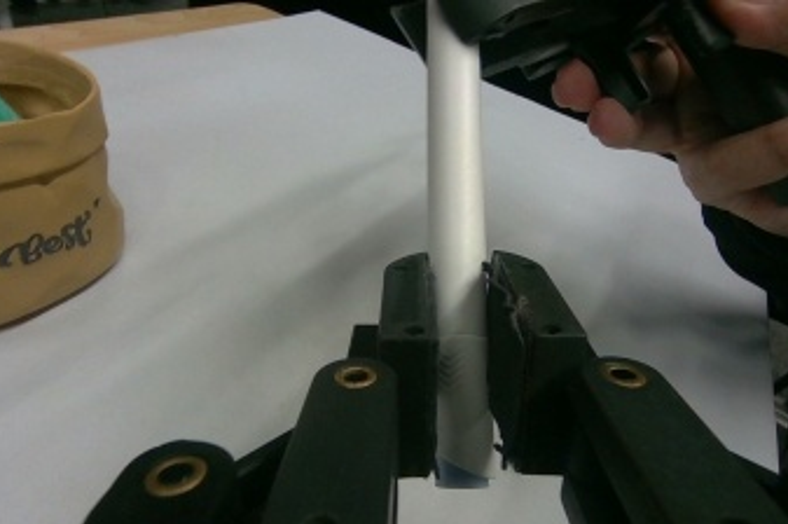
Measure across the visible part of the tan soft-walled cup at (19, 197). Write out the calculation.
Real size: about 10.4 cm
Edges: (19, 45), (19, 319)
Apparent size = 319 - 45 = 274 px
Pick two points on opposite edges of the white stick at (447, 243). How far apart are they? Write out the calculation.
Real size: about 1.0 cm
Edges: (428, 244), (484, 242)
Apparent size = sqrt((484 - 428)^2 + (244 - 242)^2) = 56 px
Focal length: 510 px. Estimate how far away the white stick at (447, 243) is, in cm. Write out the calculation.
Distance from the camera = focal length * real size / apparent size = 510 * 1.0 / 56 = 9.1 cm
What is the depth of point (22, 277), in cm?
17.9
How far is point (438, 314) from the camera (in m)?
0.091
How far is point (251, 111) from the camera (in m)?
0.362
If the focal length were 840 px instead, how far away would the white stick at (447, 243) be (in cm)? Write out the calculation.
Distance from the camera = focal length * real size / apparent size = 840 * 1.0 / 56 = 15.0 cm
